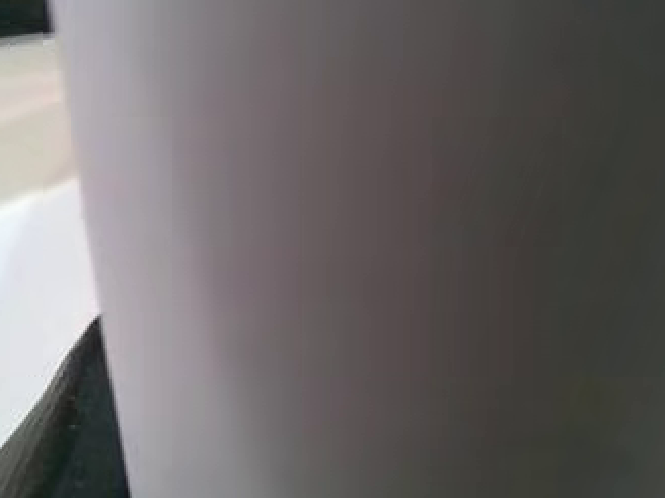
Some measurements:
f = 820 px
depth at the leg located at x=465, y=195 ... 49 millimeters
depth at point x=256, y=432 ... 59 millimeters
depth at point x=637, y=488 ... 59 millimeters
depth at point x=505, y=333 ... 53 millimeters
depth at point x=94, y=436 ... 68 millimeters
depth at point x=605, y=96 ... 46 millimeters
